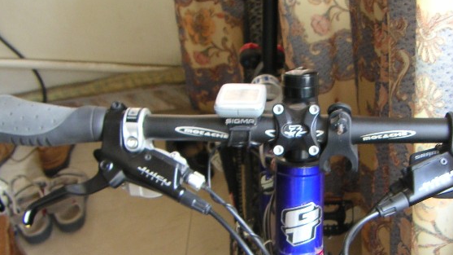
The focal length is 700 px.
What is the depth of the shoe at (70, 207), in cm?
204.0
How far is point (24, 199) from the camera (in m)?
1.98
